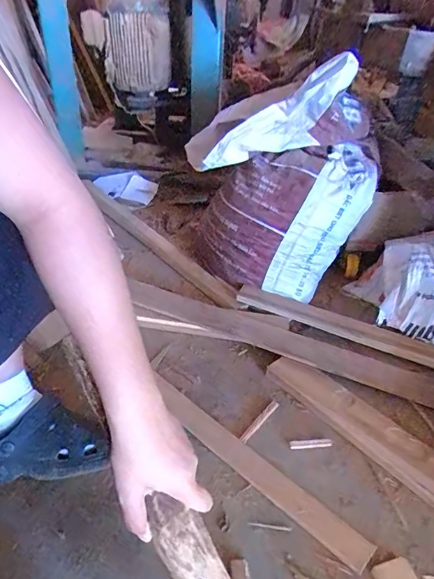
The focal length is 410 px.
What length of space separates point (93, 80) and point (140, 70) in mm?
545

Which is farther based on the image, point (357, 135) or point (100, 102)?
point (100, 102)

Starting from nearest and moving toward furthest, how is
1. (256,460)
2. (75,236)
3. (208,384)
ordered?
(75,236) < (256,460) < (208,384)

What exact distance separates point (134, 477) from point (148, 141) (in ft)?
4.975

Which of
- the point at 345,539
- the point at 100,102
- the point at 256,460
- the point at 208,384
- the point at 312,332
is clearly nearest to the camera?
the point at 345,539

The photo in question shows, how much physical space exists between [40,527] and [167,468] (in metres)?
0.245

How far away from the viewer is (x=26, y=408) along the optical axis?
0.536 m

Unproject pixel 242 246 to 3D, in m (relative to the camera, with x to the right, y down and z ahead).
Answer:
(0.054, -0.091, 0.857)

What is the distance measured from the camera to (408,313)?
0.787 metres

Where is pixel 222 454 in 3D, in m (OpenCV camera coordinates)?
(0.009, 0.241, 0.593)

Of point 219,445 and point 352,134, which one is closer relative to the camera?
point 219,445

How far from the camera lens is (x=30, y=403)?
538mm

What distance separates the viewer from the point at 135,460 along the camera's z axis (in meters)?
0.374

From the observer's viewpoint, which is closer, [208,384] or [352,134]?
[208,384]

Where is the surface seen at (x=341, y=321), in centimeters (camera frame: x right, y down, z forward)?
(24.5, 6.2, 79.6)

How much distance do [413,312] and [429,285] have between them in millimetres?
59

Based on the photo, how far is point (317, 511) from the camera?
53.3cm

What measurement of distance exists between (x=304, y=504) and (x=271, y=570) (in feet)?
0.303

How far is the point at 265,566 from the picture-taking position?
1.578 ft

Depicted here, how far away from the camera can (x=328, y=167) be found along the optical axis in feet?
2.571

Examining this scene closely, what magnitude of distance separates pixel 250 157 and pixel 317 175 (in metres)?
0.146

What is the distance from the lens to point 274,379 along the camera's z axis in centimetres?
70.7

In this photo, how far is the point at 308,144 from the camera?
31.34 inches
